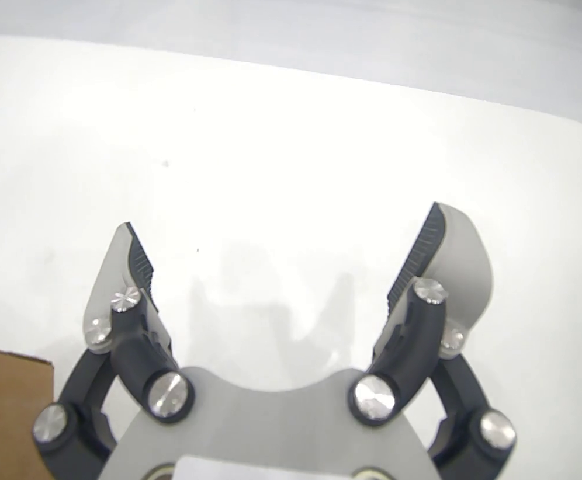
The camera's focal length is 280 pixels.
Pixel (408, 44) vs pixel (155, 222): is the first one farther from the camera?
=> yes
Distance, pixel (484, 69) to pixel (408, 44) (cm)? Round it.
=> ~40 cm
Find the depth of pixel (184, 218). Give it in cm. Round it.
=> ~25 cm
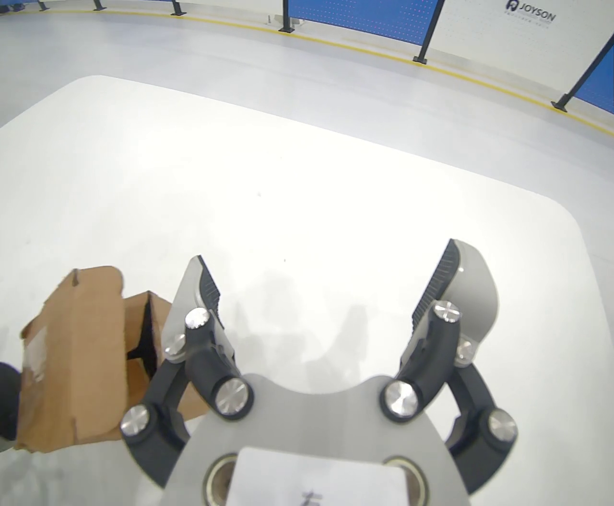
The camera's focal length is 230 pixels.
Pixel (350, 297) vs pixel (349, 45): is the first one farther from the camera?
=> no
Distance, pixel (350, 297) to pixel (214, 235) (cm)? Round it.
=> ~17 cm
Find the depth of pixel (214, 235). Give it in cm. Round it.
=> ~27 cm
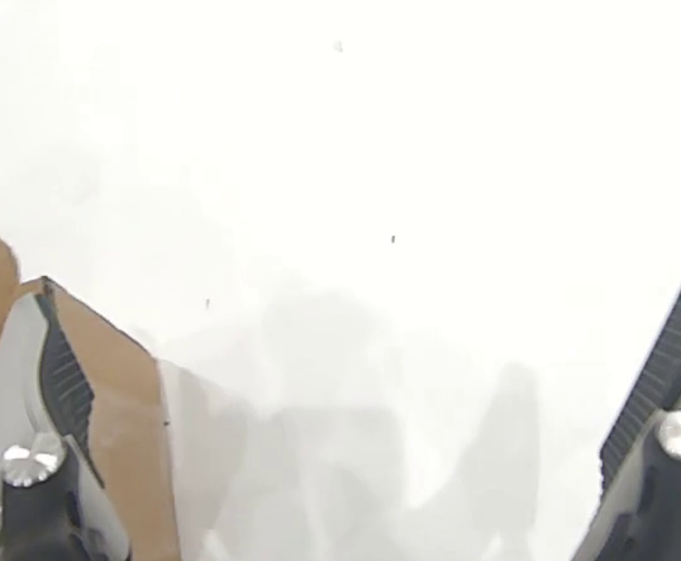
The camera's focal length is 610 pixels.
Distance, pixel (304, 12) to pixel (129, 204) (cm)? Round it.
=> ~13 cm
Find the depth of pixel (304, 12). Give it in cm. Round it.
=> ~30 cm
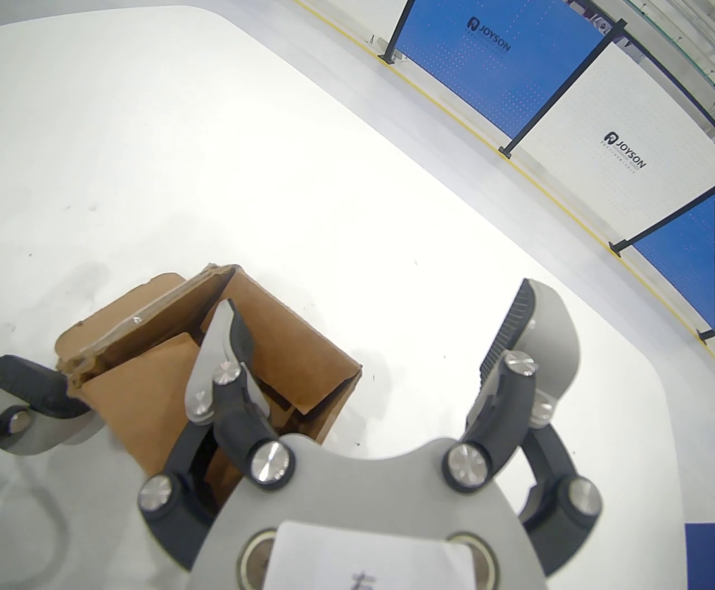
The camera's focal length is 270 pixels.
Distance, pixel (653, 232) to pixel (665, 263) (cm)? Round it.
=> ~37 cm
Find the depth of pixel (111, 215). Give it in cm. Round it.
=> ~18 cm
